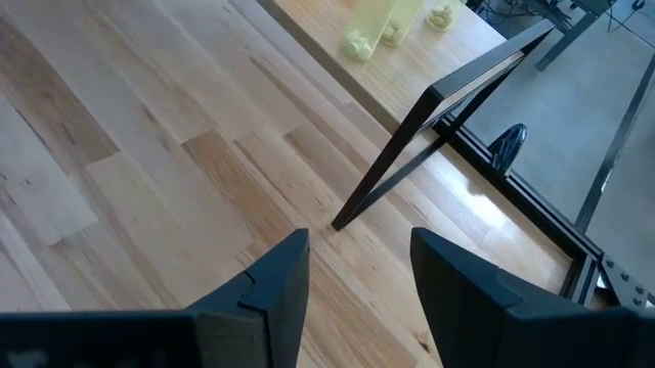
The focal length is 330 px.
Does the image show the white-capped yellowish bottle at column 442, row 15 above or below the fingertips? above
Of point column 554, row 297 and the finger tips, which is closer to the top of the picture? the finger tips
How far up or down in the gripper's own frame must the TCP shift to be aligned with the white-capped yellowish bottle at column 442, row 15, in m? up: 0.092 m
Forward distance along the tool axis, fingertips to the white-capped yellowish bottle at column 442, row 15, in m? roughly 0.208 m
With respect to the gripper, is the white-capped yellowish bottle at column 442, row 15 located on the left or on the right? right
